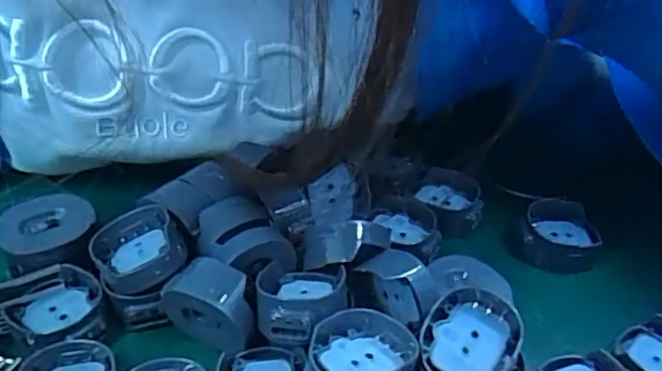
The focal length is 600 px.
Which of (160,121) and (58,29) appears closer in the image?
(58,29)

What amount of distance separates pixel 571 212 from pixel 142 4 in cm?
16.3

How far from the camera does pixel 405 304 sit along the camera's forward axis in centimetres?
17.5

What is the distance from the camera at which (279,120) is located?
0.212 meters

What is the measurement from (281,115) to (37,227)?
8.5cm

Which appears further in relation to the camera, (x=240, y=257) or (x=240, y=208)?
(x=240, y=208)

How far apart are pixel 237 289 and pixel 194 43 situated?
0.082 m

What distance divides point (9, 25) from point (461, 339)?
6.29 inches

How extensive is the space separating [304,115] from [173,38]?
0.049m

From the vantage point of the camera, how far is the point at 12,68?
0.633ft

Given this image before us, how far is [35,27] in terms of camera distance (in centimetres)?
18.5

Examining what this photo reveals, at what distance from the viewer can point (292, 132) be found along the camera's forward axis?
0.706ft

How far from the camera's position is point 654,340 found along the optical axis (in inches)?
6.95

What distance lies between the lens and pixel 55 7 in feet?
0.607

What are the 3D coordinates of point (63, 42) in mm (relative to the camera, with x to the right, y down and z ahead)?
(-83, -45, 191)

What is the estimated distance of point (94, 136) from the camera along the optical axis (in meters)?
0.211

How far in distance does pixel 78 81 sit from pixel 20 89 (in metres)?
0.018

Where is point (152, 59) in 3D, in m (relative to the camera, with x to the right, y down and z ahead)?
(-0.058, -0.041, 0.200)

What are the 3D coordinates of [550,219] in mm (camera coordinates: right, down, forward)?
(81, 12, 219)

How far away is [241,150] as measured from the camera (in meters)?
0.219
